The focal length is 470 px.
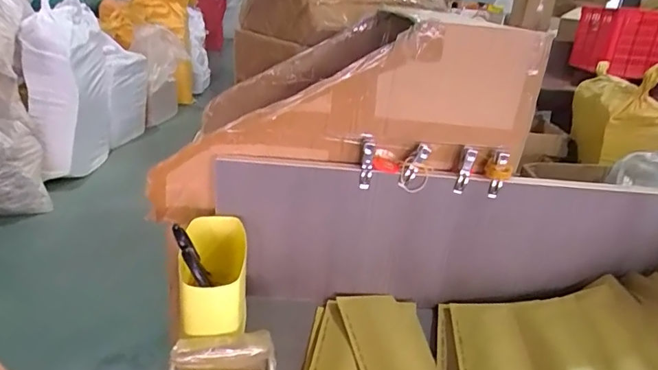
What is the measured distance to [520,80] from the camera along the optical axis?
0.576 metres

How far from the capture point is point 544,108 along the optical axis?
250.2 centimetres

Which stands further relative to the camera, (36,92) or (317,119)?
(36,92)

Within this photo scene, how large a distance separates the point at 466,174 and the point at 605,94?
71.42 inches

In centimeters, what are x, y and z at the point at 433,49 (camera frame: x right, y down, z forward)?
(12.8, -16.6, 57.2)

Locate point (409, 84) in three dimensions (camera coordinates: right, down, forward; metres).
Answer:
(0.106, -0.132, 0.615)

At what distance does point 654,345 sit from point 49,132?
2.527 metres

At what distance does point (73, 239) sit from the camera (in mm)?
2323

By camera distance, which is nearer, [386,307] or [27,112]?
[386,307]

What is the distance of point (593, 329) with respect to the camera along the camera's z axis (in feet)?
1.777

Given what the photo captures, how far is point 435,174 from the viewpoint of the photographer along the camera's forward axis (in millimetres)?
598

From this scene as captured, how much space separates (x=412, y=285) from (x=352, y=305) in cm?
9.2

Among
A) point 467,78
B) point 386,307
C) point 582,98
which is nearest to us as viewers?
point 467,78

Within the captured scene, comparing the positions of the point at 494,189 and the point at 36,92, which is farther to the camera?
the point at 36,92

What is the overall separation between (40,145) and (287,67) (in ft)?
6.198

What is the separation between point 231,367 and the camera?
18.42 inches

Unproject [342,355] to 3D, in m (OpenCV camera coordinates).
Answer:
(0.015, 0.195, 0.536)

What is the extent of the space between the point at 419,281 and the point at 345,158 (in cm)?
20.3

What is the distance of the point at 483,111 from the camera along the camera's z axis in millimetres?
611

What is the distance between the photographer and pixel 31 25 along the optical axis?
2414mm

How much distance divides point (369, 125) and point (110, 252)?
204.9 cm

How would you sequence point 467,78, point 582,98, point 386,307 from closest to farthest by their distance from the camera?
point 467,78
point 386,307
point 582,98

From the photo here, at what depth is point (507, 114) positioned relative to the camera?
0.609 meters
